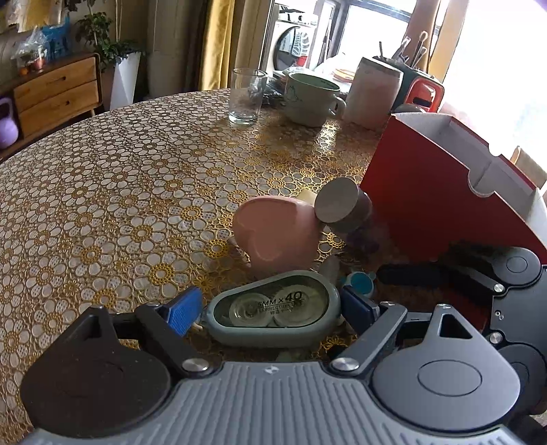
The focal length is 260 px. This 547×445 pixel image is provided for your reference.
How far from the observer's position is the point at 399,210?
0.731ft

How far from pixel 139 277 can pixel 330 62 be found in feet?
9.103

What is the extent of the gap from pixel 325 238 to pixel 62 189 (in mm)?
278

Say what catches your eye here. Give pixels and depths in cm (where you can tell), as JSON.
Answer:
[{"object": "pink heart-shaped box", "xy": [273, 229], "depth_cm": 17.3}, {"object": "red cardboard box", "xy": [427, 191], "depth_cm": 19.2}, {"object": "pale green mug", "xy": [311, 99], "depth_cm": 34.5}, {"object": "drinking glass", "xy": [246, 97]}, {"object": "counter", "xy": [119, 205], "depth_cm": 20.8}, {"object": "grey-green correction tape dispenser", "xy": [273, 308], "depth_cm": 13.3}]

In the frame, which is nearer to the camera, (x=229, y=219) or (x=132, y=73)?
(x=229, y=219)

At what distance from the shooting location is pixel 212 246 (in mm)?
197

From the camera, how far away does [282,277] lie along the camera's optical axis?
143 millimetres

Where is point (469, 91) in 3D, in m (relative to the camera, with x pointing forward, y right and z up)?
(1.587, 1.844, 1.256)

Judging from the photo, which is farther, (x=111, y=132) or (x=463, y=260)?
(x=111, y=132)

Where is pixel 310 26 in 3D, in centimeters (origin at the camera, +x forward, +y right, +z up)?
(162.2, 32.9, 166.0)

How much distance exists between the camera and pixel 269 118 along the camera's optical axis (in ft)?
1.262

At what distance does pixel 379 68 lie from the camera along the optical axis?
0.356m

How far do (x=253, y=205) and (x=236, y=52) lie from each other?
1564 millimetres

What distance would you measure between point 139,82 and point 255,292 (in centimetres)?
178.2

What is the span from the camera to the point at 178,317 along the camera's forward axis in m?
0.100

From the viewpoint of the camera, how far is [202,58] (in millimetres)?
1205

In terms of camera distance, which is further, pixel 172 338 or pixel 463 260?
pixel 463 260

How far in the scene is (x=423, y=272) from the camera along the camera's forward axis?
0.161 meters
